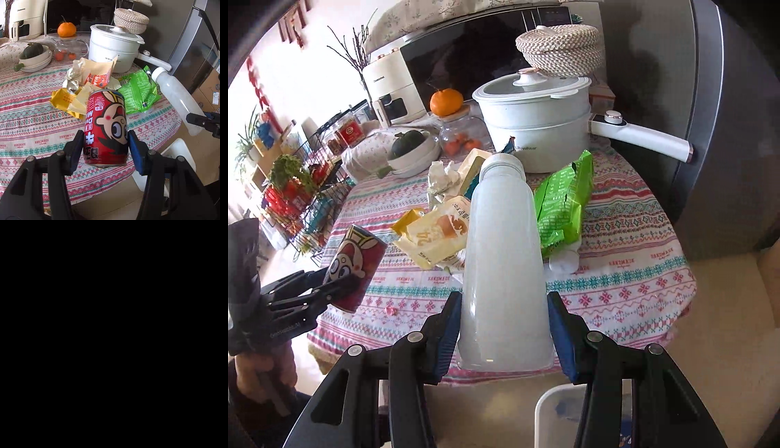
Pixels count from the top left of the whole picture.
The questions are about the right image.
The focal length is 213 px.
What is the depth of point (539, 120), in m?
0.302
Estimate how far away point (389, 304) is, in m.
0.318
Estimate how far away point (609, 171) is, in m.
0.371
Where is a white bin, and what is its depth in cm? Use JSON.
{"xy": [559, 414], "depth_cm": 23.0}
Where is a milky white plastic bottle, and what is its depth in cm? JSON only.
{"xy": [504, 261], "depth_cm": 11.1}
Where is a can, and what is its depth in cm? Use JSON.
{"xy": [355, 261], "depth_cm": 16.8}
